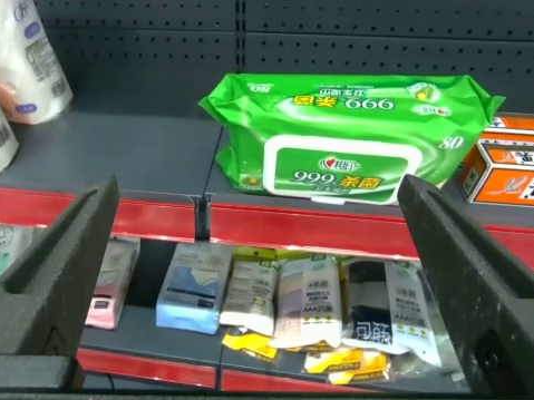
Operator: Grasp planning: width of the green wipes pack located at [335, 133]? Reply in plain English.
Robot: Probably around 10.1cm.
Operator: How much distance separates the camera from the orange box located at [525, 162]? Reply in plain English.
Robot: Maybe 30.0cm.
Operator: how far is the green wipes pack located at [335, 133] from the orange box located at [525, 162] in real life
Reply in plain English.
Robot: The distance is about 17.0cm.
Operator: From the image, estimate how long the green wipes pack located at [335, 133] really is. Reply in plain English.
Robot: About 17.4cm.
